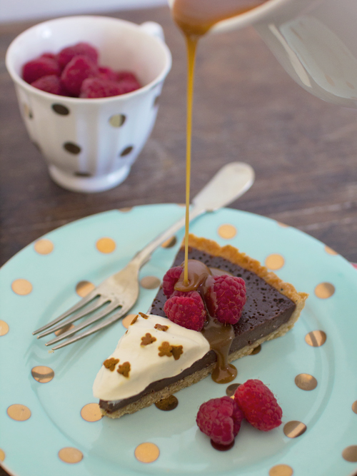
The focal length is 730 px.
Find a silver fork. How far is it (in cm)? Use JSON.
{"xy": [129, 275], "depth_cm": 36.6}
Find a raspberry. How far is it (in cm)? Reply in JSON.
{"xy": [258, 404], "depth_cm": 30.5}
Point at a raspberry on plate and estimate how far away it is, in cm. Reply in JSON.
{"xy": [220, 419], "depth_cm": 30.1}
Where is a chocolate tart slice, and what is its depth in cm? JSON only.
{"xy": [243, 336], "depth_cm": 34.5}
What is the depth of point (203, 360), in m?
0.34
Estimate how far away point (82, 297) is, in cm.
35.8
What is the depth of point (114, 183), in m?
0.43
